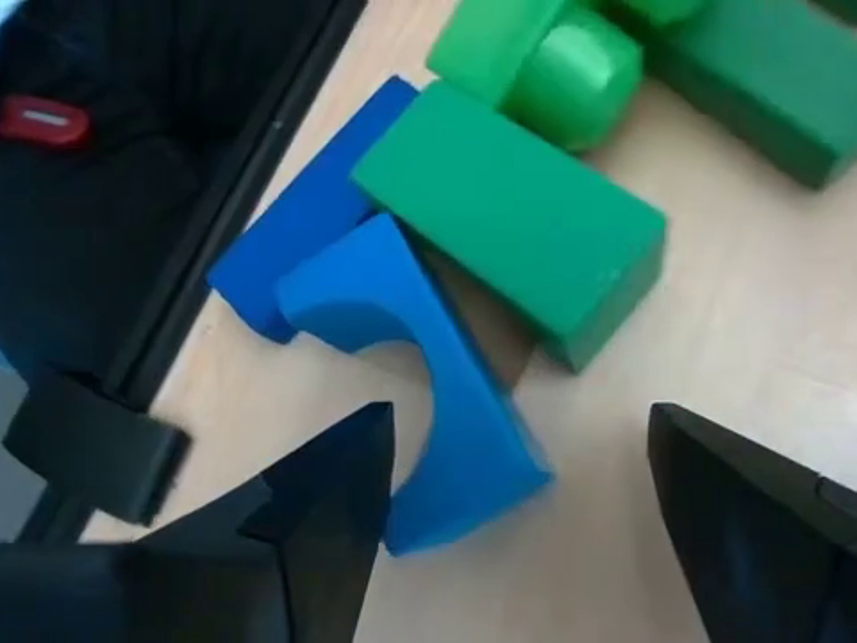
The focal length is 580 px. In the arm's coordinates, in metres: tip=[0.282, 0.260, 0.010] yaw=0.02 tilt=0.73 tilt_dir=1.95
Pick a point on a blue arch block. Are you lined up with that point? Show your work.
Blue arch block: pixel (472, 429)
Where the gripper would land if lowered vertically: (521, 422)
Error right in the picture ≈ -0.006 m
Error up in the picture ≈ -0.003 m
Picture right, in the arm's axes = (cos(yaw), sin(yaw)) = (cos(0.02), sin(0.02)) = (1.000, 0.020)
Picture up, in the arm's axes = (-sin(yaw), cos(yaw)) = (-0.020, 1.000)
Move = error right · picture right + error up · picture up = -0.006 · (1.000, 0.020) + (-0.003) · (-0.020, 1.000) = (-0.006, -0.003) m
Goal = tip + move = (0.282, 0.260) + (-0.006, -0.003) = (0.276, 0.257) m
Length of the move = √((-0.006)² + (-0.003)²) = 0.007 m
Lined up (within 0.02 m)? 0.007 < 0.02, so yes
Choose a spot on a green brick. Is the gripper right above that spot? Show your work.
Green brick: pixel (520, 233)
Where the gripper would land if lowered vertically: (521, 422)
Error right in the picture ≈ 0.004 m
Error up in the picture ≈ 0.032 m
Picture right, in the arm's axes = (cos(yaw), sin(yaw)) = (cos(0.02), sin(0.02)) = (1.000, 0.020)
Picture up, in the arm's axes = (-sin(yaw), cos(yaw)) = (-0.020, 1.000)
Move = error right · picture right + error up · picture up = 0.004 · (1.000, 0.020) + 0.032 · (-0.020, 1.000) = (0.003, 0.032) m
Goal = tip + move = (0.282, 0.260) + (0.003, 0.032) = (0.285, 0.292) m
Length of the move = √(0.003² + 0.032²) = 0.032 m
Lined up (within 0.02 m)? 0.032 ≥ 0.02, so no
